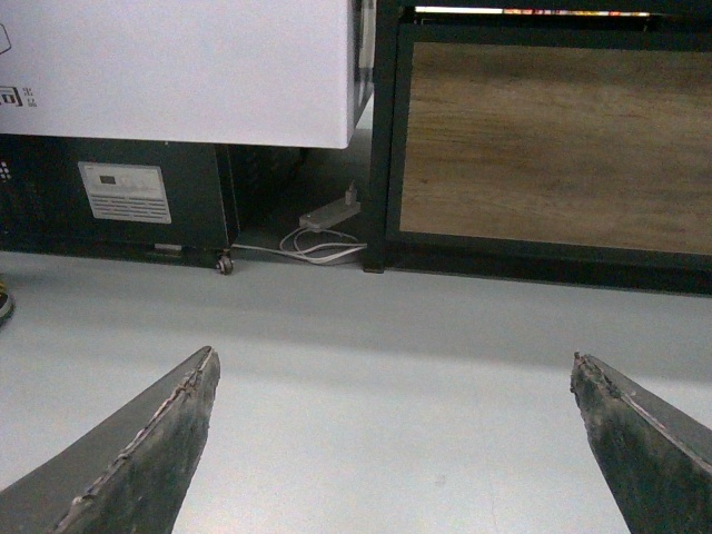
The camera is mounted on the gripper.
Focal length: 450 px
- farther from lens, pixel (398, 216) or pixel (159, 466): Pixel (398, 216).
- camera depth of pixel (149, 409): 3.0 in.
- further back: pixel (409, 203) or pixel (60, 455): Pixel (409, 203).
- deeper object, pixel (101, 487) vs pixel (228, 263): Pixel (228, 263).
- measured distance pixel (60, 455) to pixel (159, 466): 0.6 in.
